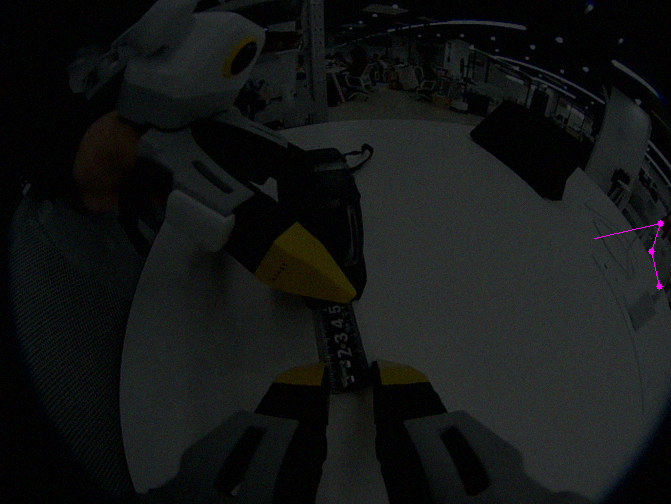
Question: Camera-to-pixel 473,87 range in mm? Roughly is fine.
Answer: about 3063 millimeters

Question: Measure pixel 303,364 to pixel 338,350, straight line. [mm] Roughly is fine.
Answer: about 27 millimeters

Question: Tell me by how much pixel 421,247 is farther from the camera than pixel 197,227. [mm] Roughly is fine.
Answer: about 96 millimeters

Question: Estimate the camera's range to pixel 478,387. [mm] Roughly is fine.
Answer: about 105 millimeters

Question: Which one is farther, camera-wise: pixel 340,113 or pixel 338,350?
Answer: pixel 340,113

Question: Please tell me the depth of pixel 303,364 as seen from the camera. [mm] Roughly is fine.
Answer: about 124 millimeters

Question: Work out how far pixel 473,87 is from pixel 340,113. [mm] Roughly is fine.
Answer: about 3128 millimeters

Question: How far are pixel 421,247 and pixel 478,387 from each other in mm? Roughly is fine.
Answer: about 121 millimeters

